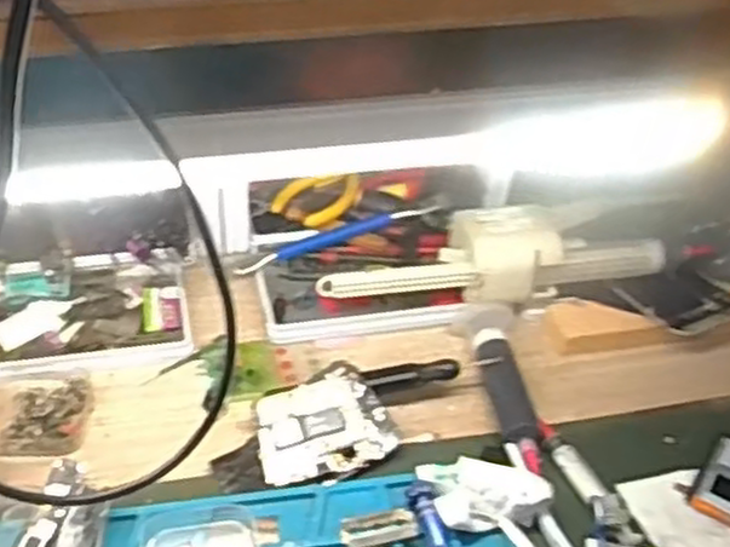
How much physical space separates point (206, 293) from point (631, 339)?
0.967 feet

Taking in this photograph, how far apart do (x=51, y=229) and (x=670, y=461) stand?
0.459 meters

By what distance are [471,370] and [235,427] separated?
0.162 metres

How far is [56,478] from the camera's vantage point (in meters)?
0.489

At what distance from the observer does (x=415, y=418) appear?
0.579m

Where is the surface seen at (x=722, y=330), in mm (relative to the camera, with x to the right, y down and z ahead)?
(248, 41, 644)

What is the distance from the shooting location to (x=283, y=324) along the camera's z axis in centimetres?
61.8

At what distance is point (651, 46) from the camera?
0.393 metres

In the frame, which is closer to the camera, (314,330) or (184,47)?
(184,47)

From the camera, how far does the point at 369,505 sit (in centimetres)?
51.4

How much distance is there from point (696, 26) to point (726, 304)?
30.5cm

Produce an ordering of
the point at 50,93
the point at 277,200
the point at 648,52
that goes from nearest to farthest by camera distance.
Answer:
the point at 50,93
the point at 648,52
the point at 277,200

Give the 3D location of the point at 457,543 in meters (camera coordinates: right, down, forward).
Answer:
(0.051, 0.151, 0.497)

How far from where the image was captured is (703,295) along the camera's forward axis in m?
0.659

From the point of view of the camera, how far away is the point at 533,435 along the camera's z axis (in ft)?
1.810

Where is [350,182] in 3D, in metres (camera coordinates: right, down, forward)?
(-0.012, -0.068, 0.685)

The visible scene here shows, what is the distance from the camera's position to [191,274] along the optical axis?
0.646m

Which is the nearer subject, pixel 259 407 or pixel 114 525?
pixel 114 525

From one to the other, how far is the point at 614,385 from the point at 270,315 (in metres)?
0.236

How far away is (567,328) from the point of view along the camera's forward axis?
0.632 m

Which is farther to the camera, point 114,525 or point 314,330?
point 314,330

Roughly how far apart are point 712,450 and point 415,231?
0.252 m

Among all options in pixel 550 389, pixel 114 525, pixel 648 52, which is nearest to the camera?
pixel 648 52
